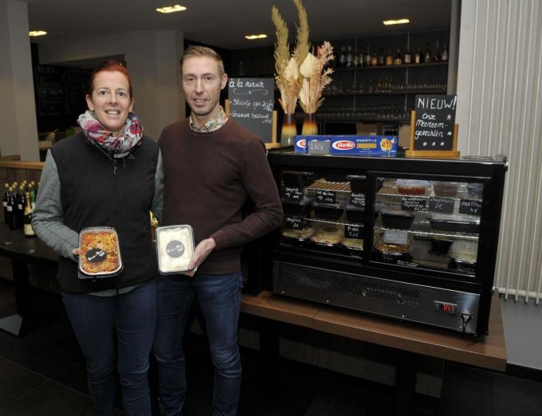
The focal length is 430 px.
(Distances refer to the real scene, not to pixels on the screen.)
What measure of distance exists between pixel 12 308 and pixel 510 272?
387 cm

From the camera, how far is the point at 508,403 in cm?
250

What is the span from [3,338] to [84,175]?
2370 millimetres

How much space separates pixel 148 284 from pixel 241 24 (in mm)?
5151

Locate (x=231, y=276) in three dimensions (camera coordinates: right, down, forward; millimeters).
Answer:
(-163, 285, 1788)

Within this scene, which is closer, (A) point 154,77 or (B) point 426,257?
(B) point 426,257

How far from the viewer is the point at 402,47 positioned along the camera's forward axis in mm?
6789

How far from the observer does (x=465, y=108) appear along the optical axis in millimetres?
2535

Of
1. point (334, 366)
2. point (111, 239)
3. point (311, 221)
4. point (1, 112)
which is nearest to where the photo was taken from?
point (111, 239)

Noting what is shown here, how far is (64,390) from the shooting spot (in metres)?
2.59

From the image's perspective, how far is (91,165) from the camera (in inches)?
62.6

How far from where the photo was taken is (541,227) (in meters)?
2.52

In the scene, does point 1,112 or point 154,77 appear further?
point 154,77

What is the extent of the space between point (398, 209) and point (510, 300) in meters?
1.33

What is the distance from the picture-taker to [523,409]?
2.45m

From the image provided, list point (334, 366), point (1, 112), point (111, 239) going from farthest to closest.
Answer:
1. point (1, 112)
2. point (334, 366)
3. point (111, 239)

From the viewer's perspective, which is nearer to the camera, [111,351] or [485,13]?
[111,351]

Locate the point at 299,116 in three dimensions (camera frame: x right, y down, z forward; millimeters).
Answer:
(483, -1557, 7391)

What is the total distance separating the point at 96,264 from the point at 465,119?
7.08ft

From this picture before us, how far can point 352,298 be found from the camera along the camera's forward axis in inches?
78.1

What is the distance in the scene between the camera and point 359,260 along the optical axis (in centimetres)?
197

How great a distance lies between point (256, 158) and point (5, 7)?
15.7 feet

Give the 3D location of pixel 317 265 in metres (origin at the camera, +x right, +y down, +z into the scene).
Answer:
(0.22, 0.27, 2.03)
